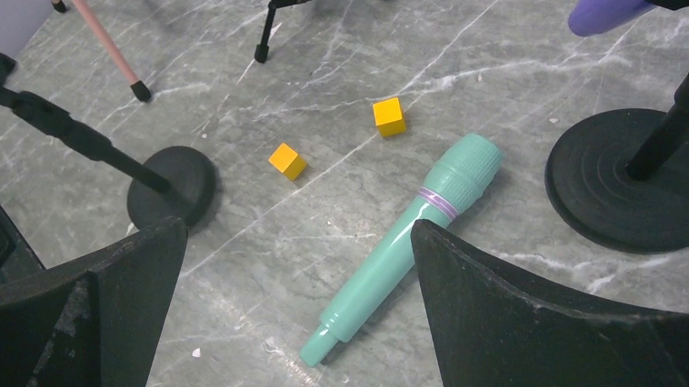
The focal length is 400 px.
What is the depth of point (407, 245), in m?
0.317
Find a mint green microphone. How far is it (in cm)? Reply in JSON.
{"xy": [463, 173], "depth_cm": 31.1}
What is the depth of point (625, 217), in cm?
28.4
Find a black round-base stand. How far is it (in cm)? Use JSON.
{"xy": [628, 212], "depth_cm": 28.4}
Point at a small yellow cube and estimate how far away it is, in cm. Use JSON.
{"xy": [288, 162], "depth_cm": 39.5}
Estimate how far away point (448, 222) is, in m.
0.320
